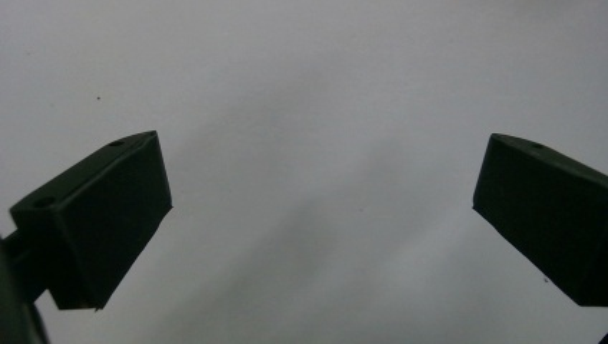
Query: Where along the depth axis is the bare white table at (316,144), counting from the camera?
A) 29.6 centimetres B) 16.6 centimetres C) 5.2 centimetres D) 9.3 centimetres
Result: B)
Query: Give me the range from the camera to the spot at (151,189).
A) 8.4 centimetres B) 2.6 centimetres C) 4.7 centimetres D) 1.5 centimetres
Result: A)
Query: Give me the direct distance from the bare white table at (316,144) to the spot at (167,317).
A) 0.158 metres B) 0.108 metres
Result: B)
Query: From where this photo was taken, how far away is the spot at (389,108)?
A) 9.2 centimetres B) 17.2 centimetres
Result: B)
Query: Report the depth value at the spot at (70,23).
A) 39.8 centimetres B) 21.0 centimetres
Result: B)
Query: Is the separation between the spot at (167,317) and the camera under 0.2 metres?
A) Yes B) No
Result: A)
